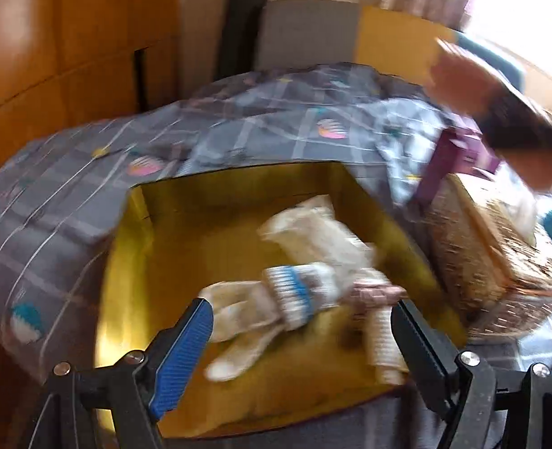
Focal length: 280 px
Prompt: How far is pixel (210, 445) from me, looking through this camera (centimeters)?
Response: About 15.6 centimeters.

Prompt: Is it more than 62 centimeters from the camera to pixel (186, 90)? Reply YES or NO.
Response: YES.

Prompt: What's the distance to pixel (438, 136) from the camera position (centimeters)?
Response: Its depth is about 31.7 centimeters.

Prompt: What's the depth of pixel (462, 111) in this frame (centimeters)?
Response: Depth: 15.0 centimeters.

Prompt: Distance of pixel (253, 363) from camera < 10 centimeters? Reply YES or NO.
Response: NO.

